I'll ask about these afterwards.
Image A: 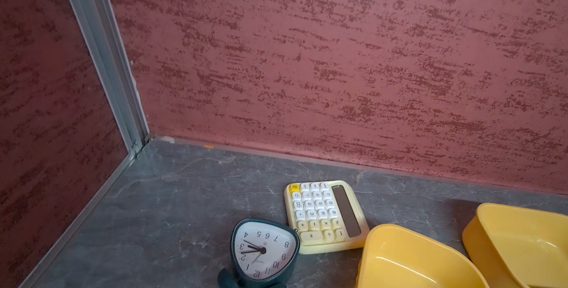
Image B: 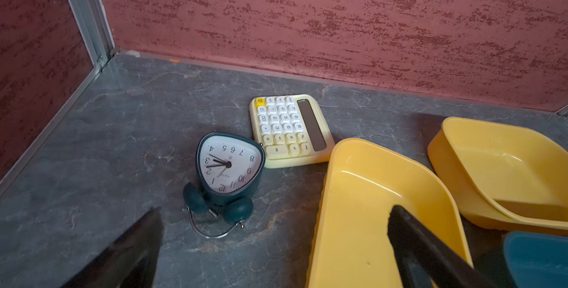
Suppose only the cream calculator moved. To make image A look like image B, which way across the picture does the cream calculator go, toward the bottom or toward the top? toward the top
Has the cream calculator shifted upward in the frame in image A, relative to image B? no
